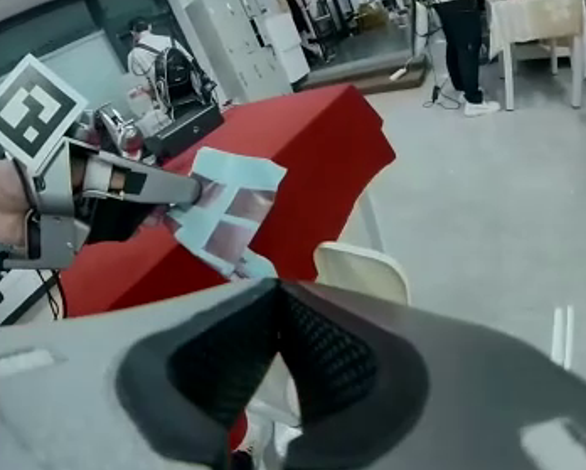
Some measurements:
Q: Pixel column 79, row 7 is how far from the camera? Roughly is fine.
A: 6 ft
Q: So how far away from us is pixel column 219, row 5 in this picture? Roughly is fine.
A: 8 ft
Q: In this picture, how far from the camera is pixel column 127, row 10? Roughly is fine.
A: 7 ft
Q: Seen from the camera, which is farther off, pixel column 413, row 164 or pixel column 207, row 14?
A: pixel column 207, row 14
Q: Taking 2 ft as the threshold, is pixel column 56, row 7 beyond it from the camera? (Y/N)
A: Y
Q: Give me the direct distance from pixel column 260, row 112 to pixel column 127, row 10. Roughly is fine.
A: 12 ft
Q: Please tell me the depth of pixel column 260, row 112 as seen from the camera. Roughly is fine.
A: 2 ft
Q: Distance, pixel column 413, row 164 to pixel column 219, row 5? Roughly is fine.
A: 10 ft
